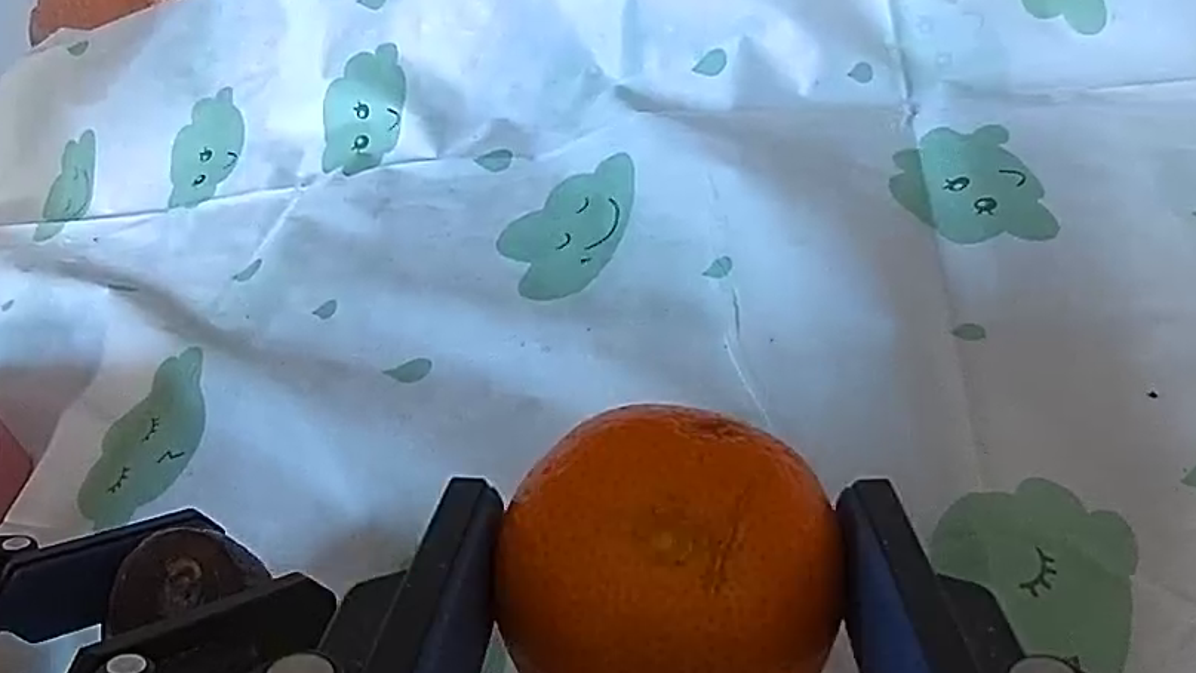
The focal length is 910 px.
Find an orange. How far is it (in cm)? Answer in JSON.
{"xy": [672, 574], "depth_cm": 9.9}
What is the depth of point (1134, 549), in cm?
15.0
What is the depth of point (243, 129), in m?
0.388
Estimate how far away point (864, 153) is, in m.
0.283
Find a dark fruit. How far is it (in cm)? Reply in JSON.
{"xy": [177, 574], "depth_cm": 15.4}
